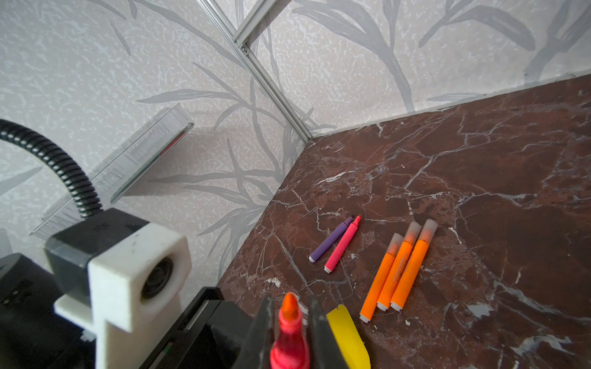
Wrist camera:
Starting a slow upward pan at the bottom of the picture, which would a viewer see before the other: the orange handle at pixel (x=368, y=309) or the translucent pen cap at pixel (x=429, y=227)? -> the orange handle
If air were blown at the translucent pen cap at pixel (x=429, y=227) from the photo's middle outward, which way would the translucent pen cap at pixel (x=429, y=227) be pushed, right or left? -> right
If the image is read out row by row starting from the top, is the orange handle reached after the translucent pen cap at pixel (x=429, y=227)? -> yes
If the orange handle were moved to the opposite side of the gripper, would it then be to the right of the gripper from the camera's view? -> no
